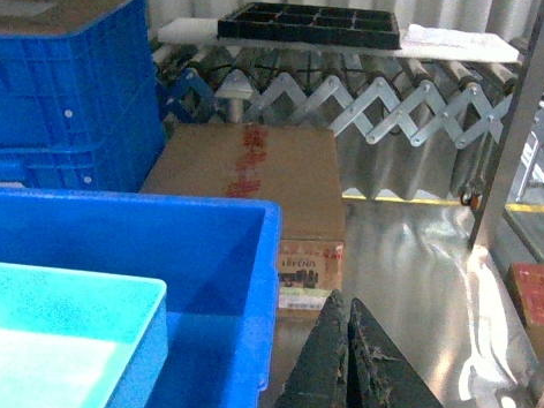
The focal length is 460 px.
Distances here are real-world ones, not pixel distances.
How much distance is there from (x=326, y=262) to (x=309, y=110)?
1.570 feet

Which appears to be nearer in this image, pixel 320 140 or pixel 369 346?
pixel 369 346

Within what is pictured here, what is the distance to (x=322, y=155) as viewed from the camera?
3.275 feet

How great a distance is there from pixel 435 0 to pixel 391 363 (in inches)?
67.26

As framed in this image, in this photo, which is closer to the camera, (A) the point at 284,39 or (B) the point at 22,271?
(B) the point at 22,271

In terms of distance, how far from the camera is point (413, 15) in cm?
159.8

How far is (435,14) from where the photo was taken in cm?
155.0

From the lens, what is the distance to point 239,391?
1.025 feet

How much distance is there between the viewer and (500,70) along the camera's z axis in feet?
3.78

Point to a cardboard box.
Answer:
(251, 173)

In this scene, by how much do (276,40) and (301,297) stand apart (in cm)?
70.4

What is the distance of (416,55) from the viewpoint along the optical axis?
120.2 centimetres

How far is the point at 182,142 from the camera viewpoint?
40.80 inches

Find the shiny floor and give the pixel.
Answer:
(418, 266)

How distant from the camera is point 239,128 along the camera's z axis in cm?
108.8

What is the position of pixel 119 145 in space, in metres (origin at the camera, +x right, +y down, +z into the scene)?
(-0.258, -0.099, 0.799)

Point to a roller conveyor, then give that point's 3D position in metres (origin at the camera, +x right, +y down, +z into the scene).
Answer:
(384, 105), at (0.277, -0.243, 1.124)

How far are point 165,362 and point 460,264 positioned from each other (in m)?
0.68

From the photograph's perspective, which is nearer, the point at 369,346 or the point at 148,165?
the point at 369,346

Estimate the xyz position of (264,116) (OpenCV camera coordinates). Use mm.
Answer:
(-17, -214, 1141)
